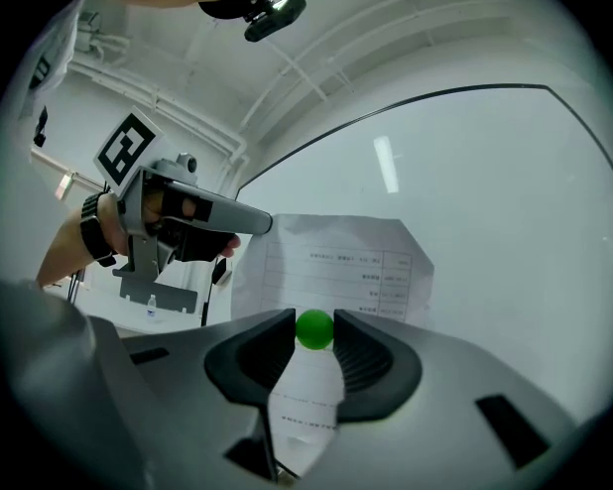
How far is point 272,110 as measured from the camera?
142.7 cm

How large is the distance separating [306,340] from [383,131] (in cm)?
37.2

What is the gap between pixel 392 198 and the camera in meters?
0.203

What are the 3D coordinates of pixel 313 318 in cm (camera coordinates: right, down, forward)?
(0.5, 5.7, 10.9)

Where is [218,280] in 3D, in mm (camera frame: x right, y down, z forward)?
(-301, 122, 470)

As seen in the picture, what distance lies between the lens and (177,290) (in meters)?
1.267

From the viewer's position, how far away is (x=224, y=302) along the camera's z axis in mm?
452

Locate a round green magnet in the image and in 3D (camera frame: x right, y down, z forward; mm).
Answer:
[315, 329], at (7, 65, 107)

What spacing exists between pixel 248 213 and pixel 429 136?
12.34 inches

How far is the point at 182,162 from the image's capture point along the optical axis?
126mm

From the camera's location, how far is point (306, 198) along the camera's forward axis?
0.332 meters

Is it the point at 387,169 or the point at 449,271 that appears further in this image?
the point at 387,169

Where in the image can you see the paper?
(335, 267)

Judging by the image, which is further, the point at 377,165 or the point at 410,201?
the point at 377,165

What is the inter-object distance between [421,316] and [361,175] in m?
0.244

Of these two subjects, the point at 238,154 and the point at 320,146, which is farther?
the point at 238,154

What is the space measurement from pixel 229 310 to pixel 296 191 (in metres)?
0.401

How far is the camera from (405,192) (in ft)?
0.627

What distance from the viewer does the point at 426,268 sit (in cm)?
14.9
